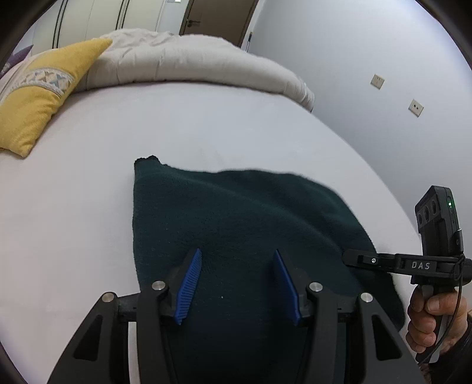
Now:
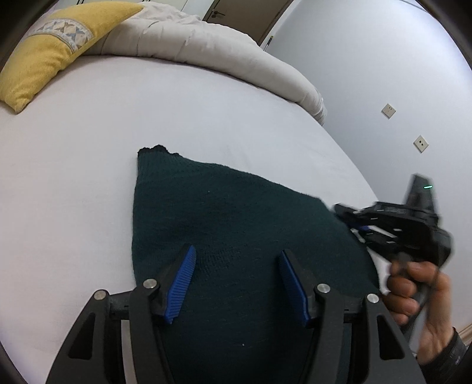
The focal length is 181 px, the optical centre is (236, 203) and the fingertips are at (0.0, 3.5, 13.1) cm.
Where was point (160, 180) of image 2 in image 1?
[156, 187]
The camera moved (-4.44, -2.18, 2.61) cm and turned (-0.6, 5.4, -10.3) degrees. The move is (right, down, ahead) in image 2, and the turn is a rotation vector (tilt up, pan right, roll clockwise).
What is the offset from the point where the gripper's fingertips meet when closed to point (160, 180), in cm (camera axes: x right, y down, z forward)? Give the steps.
Same point in image 1: (156, 187)
Lens distortion: too large to triangulate
Estimated depth ≈ 14.4 cm
Right of the camera ≈ -6.5 cm
Down from the camera ≈ -2.0 cm
Offset = (right, down, depth) - fingertips = (-6.5, -2.0, 14.4) - (0.0, 3.5, 13.1) = (-6.5, -5.5, 1.3) cm
Is that point where the fingertips would close? no
